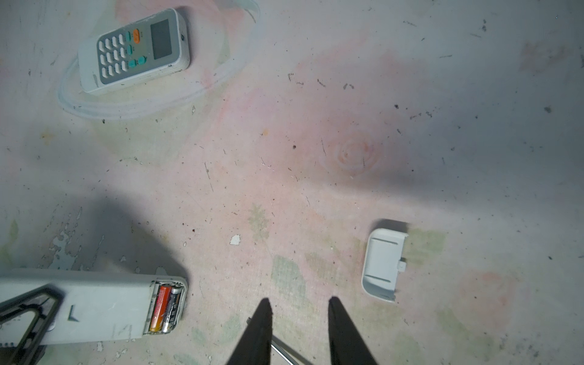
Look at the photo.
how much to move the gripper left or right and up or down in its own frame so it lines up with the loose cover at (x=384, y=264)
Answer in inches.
3.1 to the right, 1.9 down
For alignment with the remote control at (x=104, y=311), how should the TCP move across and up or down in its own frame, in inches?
6.2 to the left, 2.7 down
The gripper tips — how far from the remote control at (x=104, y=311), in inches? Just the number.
7.0
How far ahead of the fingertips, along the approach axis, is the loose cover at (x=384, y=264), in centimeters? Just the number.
7.2
